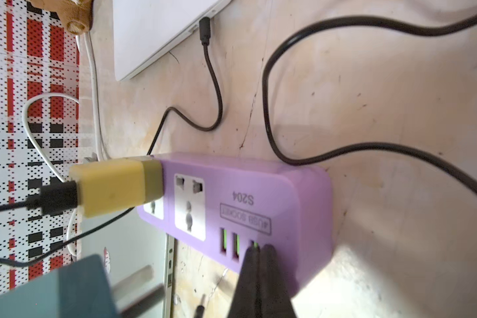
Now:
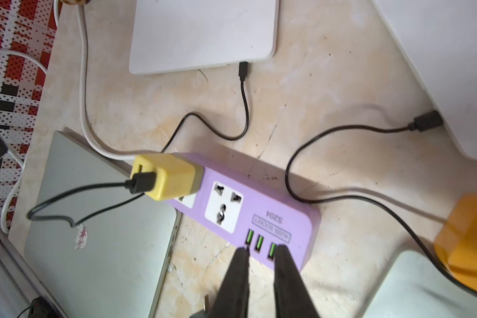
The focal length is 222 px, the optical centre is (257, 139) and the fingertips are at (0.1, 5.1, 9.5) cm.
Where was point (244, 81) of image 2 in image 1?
[208, 44]
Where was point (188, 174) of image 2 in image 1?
[130, 174]
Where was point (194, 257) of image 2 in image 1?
[194, 288]
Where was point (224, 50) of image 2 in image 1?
[179, 10]
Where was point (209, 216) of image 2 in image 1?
[179, 224]
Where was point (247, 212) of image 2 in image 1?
[212, 203]
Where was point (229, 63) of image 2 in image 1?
[191, 27]
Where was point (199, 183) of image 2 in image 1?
[160, 183]
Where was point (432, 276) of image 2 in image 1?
out of view
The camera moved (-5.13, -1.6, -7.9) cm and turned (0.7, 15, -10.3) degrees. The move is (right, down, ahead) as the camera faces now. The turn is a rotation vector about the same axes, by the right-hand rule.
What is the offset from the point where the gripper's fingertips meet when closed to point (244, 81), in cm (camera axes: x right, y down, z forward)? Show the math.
Same point in image 1: (208, 44)
Lens distortion: small
Without the rotation = (208, 44) rotated by (-0.7, -15, 10.3) degrees = (163, 26)
Parallax in x = 163 − 244 = -81 px
Pixels from centre = 163 − 257 = -94 px
Depth = (focal length × move right − pixels from centre × move ahead) / parallax = (222 × (-5.13) − (-94) × (-7.9)) / (-81) = (-1138.86 − 742.6) / (-81) = -1881.46 / (-81) = 23.2 cm
Right of the camera ≈ -1.4 cm
Down from the camera ≈ -5.7 cm
From the fingertips = (right, down, depth) − fingertips = (-1.4, -5.7, 23.2) − (0.1, 5.1, 9.5) = (-1.5, -10.8, 13.7) cm
If I closed now, would that point be between the fingertips? no
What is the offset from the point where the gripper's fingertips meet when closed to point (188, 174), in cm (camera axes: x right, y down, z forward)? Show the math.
Same point in image 1: (130, 174)
Lens distortion: small
Without the rotation = (130, 174) rotated by (-0.7, -15, 10.3) degrees = (31, 150)
Parallax in x = 31 − 188 = -157 px
Pixels from centre = 31 − 257 = -226 px
Depth = (focal length × move right − pixels from centre × move ahead) / parallax = (222 × (-5.13) − (-226) × (-7.9)) / (-157) = (-1138.86 − 1785.4) / (-157) = -2924.26 / (-157) = 18.6 cm
Right of the camera ≈ -5.9 cm
Down from the camera ≈ 2.7 cm
From the fingertips = (right, down, depth) − fingertips = (-5.9, 2.7, 18.6) − (0.1, 5.1, 9.5) = (-6.0, -2.4, 9.1) cm
If I closed now, would that point be between the fingertips? no
